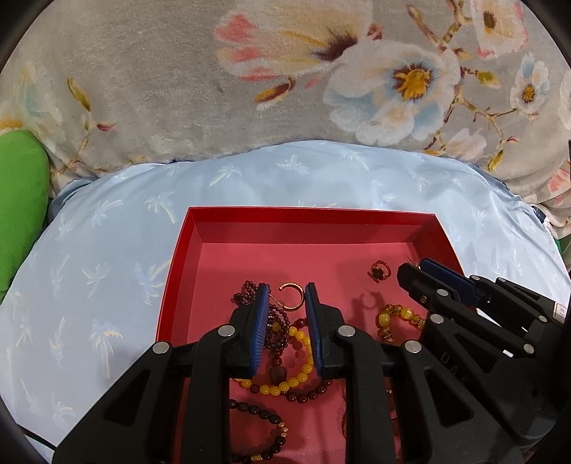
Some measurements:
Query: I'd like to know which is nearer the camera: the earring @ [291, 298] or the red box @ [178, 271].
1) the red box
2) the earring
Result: 1)
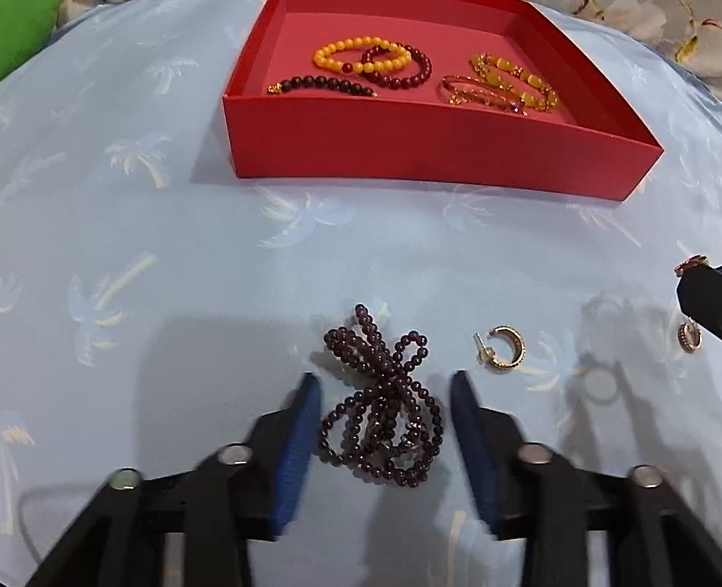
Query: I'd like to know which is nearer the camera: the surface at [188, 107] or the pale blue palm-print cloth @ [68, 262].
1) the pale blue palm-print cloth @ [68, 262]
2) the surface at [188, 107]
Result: 1)
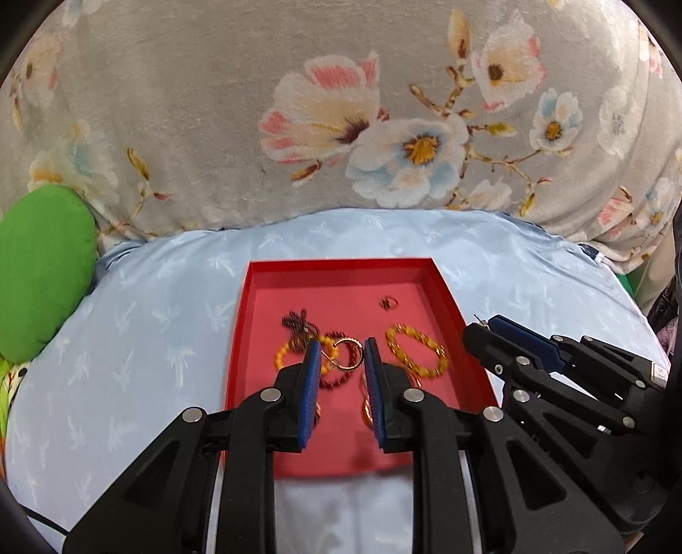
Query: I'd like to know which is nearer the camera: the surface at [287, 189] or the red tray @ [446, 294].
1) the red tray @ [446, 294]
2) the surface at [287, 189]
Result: 1)
